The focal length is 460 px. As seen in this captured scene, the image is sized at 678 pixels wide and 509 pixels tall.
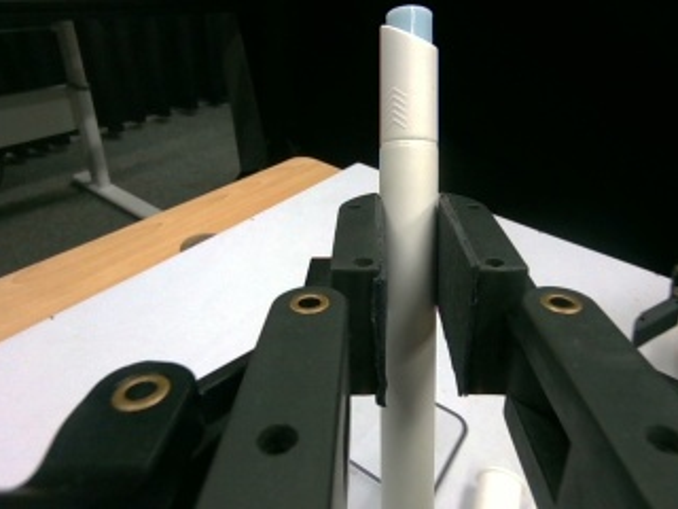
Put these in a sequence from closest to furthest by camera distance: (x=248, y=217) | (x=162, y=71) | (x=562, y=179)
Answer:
(x=248, y=217) < (x=562, y=179) < (x=162, y=71)

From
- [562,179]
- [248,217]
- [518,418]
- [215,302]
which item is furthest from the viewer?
[562,179]

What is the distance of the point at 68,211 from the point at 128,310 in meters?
1.534

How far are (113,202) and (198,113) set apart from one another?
41.77 inches

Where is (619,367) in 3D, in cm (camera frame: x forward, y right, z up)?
(5.8, 3.8, -1.5)

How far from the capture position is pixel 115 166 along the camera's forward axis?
6.420 feet

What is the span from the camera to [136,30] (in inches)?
83.71

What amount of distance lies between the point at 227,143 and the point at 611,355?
7.610 feet

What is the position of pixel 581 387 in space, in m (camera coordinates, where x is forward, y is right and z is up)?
(0.055, 0.031, -0.017)

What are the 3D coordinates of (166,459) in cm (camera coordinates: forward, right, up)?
(5.5, -2.0, -2.4)

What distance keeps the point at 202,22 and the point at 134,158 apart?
856mm

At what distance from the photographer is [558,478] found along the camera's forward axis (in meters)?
0.064

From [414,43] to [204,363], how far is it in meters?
0.292

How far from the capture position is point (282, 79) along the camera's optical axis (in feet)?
4.074

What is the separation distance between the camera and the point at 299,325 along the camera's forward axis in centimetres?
7.0

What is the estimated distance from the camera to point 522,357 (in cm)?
7.5

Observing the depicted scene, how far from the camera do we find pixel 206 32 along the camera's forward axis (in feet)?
7.944

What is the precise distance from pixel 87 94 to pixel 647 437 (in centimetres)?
184.1

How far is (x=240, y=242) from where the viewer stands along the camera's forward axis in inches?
17.88

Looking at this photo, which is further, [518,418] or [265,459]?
[518,418]

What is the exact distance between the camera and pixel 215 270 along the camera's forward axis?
0.421 metres

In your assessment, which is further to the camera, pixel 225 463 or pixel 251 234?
pixel 251 234

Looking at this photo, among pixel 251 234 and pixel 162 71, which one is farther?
pixel 162 71
